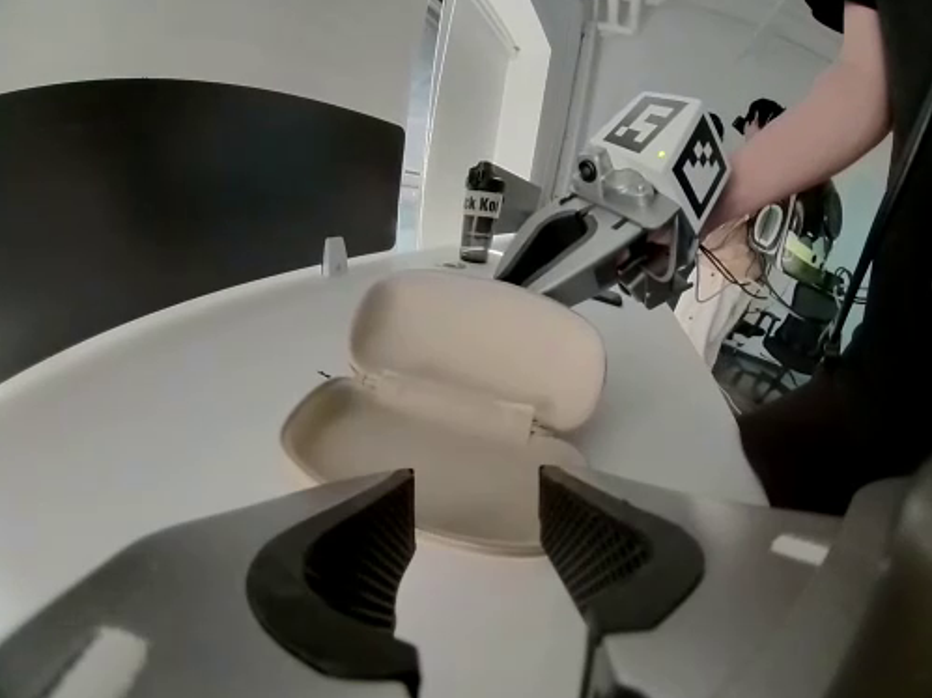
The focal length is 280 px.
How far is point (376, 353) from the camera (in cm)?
20.6
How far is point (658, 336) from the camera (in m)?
0.41
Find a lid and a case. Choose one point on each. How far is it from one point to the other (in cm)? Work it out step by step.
Lid: at (479, 336), depth ≈ 20.0 cm
Case: at (467, 387), depth ≈ 19.9 cm
Gap across the image ≈ 3.7 cm
Depth gap = 20.0 - 19.9 = 0.1 cm
Total distance = √(gap across the image² + depth gap²) = √(3.7² + 0.1²) = 3.7 cm
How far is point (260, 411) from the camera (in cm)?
16.2
